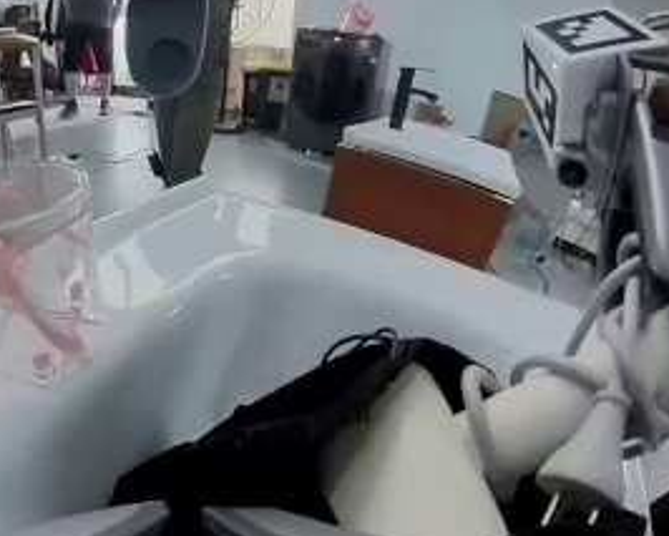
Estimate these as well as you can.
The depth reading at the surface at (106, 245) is twenty-three centimetres.
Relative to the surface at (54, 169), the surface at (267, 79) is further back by two hundred eighty-six centimetres.
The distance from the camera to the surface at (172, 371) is twenty-one centimetres.
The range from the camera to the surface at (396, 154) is eighty-eight centimetres.
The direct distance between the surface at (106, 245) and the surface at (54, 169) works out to ten centimetres.
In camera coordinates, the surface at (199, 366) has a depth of twenty-four centimetres.
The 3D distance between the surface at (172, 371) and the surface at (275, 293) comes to ten centimetres.
